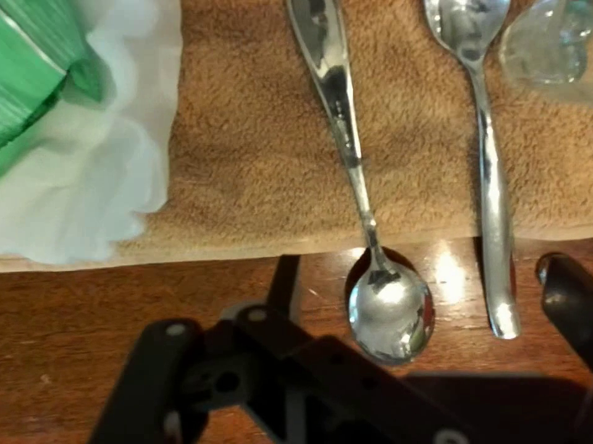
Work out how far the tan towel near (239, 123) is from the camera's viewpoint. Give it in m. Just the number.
0.211

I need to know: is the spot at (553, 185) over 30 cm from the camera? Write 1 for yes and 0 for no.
0

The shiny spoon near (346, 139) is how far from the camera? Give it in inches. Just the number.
8.2

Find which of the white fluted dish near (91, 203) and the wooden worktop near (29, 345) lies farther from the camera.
wooden worktop

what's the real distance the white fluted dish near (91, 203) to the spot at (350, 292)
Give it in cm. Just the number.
12.7

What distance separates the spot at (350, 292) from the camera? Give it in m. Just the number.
0.234

